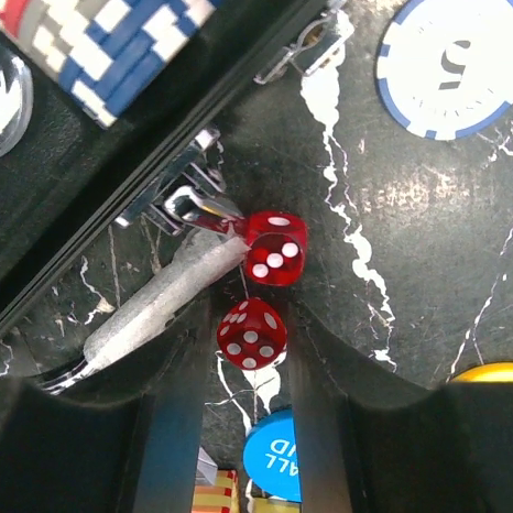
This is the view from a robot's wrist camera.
1. Check the distance from my fingertips to the red die at (x=250, y=331).
1.0cm
2. Side offset from my fingertips to the blue button?
0.9cm right
